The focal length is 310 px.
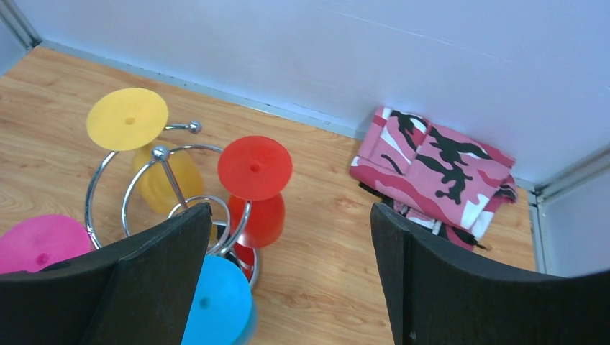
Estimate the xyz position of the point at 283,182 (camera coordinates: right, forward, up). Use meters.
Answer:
(-0.019, 0.309, -0.012)

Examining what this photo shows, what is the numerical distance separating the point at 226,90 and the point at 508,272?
0.68 m

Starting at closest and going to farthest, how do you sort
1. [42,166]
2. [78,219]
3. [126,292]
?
1. [126,292]
2. [78,219]
3. [42,166]

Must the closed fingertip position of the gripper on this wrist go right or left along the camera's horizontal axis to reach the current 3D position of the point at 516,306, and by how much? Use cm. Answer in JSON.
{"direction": "right", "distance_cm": 4.1}

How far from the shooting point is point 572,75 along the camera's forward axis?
453 mm

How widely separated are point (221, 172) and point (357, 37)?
33.6 cm

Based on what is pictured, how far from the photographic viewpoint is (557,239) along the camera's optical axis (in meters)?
0.60

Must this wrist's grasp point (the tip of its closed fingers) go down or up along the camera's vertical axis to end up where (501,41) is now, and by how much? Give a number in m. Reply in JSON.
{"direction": "up", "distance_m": 0.206}

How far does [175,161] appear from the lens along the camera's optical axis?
0.38 meters

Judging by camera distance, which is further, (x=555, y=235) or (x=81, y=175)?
(x=555, y=235)

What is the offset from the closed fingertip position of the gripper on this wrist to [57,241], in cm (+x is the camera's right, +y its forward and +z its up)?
(-20.1, 10.9, -4.1)

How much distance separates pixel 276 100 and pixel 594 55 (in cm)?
52.3

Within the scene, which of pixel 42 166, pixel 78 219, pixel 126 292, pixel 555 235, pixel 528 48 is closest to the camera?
pixel 126 292

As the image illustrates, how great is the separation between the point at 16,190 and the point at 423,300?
0.67m

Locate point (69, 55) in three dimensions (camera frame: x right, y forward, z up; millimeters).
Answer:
(-512, 674, 253)

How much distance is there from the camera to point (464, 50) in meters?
0.47

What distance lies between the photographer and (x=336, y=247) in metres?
0.53

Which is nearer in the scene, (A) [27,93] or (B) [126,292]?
(B) [126,292]

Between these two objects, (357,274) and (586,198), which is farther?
(586,198)

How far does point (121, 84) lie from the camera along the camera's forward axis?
0.65 m

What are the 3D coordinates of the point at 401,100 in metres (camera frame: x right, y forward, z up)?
(0.187, 0.580, 0.132)

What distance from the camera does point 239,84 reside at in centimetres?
66.3

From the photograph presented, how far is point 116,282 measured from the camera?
0.07 meters

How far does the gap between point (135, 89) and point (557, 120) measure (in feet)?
2.10

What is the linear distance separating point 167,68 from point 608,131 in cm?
84.4

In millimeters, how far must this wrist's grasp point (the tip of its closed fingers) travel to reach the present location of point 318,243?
395

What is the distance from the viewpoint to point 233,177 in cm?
30.4
